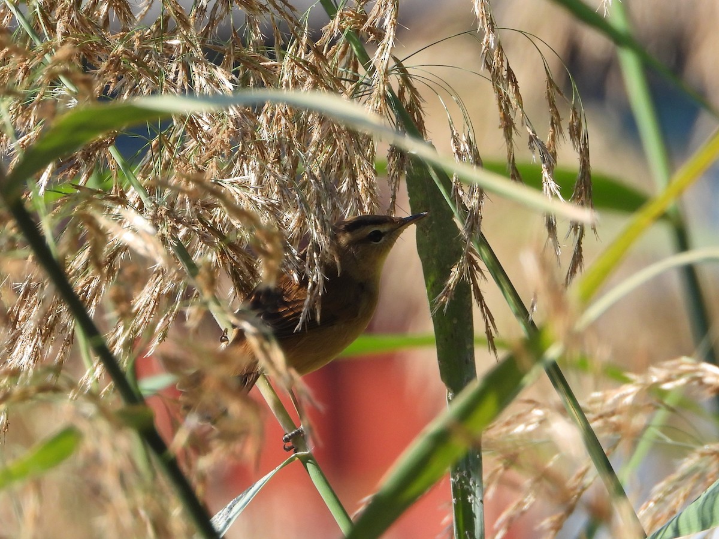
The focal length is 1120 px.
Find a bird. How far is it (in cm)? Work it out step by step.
Pixel: (334, 299)
Opposite edges: (241, 384), (423, 212)
Apparent size = √((423 - 241)² + (384 - 212)²) = 250 px
Real size ≈ 10.5 cm
Depth = focal length · real size / apparent size = 1120 · 10.5 / 250 = 47.0 cm
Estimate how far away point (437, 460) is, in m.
0.23
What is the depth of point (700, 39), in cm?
63.5
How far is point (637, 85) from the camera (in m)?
0.36
